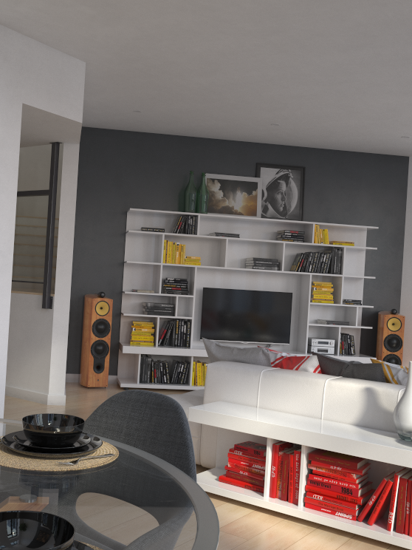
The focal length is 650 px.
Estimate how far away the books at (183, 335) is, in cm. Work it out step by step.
Edges: (183, 320), (181, 347)
Physical size ≈ 31.6 cm
Size in the image = √((183 − 181)² + (347 − 320)²) = 27 px
Depth = focal length × physical size / size in the image = 650 × 31.6 / 27 = 760.7 cm
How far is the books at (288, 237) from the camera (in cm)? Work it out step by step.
Edges: (276, 237), (304, 237)
Physical size ≈ 33.5 cm
Size in the image = 304 − 276 = 28 px
Depth = focal length × physical size / size in the image = 650 × 33.5 / 28 = 777.7 cm
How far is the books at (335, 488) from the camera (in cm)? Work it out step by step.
Edges: (307, 484), (371, 488)
Physical size ≈ 34.2 cm
Size in the image = √((371 − 307)² + (488 − 484)²) = 64 px
Depth = focal length × physical size / size in the image = 650 × 34.2 / 64 = 347.3 cm
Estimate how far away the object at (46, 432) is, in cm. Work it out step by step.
Edges: (1, 439), (101, 439)
Physical size ≈ 25.7 cm
Size in the image = 101 − 1 = 100 px
Depth = focal length × physical size / size in the image = 650 × 25.7 / 100 = 167.1 cm
